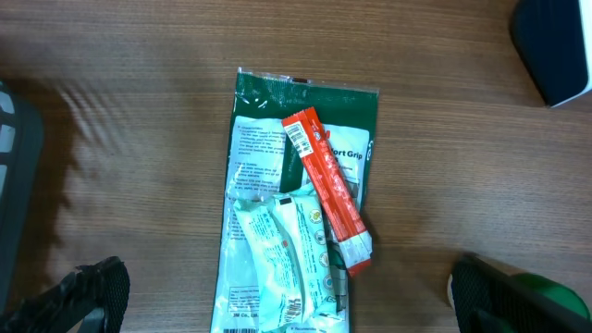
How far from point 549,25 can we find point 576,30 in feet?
0.09

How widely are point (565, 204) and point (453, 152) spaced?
0.447ft

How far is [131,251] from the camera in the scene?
0.936ft

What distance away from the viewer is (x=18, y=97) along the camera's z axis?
255 mm

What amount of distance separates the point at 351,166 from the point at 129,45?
24.7cm

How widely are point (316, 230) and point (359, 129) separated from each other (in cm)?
10.6

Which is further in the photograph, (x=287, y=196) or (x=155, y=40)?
(x=155, y=40)

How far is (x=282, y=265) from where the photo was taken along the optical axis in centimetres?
25.1

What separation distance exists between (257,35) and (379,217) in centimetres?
22.0

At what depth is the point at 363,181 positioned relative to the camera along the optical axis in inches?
11.43

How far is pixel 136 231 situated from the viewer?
0.939 feet

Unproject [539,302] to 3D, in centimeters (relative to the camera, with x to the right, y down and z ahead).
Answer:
(5.4, 3.0, 6.7)

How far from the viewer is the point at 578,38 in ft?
0.84

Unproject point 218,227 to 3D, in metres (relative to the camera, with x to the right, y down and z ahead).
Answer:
(-0.076, 0.058, 0.291)

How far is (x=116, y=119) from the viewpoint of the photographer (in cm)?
28.9

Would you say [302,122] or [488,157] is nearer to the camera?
[302,122]

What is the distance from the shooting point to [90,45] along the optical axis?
0.951 feet

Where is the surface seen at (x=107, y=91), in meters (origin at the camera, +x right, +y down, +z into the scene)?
(-0.184, -0.074, 0.290)

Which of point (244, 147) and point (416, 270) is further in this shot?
point (416, 270)

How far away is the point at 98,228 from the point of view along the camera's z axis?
28.4 centimetres

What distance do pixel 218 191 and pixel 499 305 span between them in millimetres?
251
